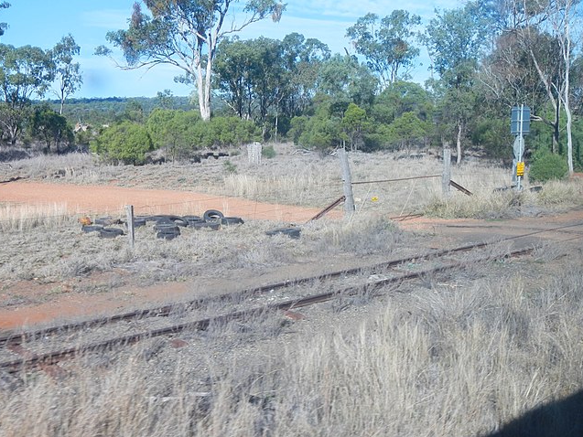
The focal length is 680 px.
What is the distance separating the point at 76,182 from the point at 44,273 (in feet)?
79.0

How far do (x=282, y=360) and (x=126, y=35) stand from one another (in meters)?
51.0

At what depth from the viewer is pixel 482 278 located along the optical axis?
439 inches

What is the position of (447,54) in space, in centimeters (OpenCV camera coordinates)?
(1222, -1291, 5340)

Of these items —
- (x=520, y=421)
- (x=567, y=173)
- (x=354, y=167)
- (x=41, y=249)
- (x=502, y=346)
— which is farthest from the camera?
(x=354, y=167)

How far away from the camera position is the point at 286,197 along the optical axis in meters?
25.9

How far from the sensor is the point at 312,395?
5314mm

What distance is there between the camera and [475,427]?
4.90 m

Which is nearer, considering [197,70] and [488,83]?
[488,83]

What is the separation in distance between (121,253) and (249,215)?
7983 mm

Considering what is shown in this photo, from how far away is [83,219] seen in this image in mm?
17170

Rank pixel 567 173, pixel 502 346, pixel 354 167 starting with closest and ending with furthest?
pixel 502 346
pixel 567 173
pixel 354 167

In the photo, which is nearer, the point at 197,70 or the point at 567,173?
the point at 567,173

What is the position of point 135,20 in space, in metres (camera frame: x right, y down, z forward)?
(-12.15, -15.47, 52.66)

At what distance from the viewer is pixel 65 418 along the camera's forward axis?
15.1 ft

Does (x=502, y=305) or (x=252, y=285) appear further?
(x=252, y=285)

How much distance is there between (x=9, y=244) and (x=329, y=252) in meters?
6.72

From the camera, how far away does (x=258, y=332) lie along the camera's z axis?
25.9ft

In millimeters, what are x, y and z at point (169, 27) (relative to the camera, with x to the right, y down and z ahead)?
(-9639, -15109, 53451)

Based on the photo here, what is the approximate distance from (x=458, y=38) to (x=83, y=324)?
161 ft

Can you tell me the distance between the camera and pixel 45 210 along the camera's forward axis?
1798 cm

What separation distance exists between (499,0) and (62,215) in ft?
100

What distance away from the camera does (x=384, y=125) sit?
49992 mm
